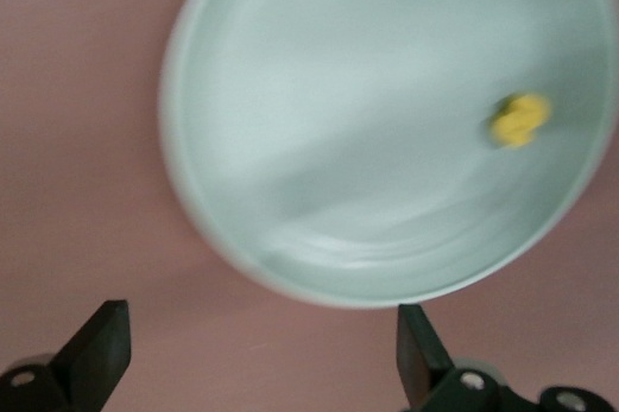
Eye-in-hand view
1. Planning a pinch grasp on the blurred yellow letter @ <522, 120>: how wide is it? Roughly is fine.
3 centimeters
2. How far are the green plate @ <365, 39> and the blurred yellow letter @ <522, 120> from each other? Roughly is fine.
9 centimeters
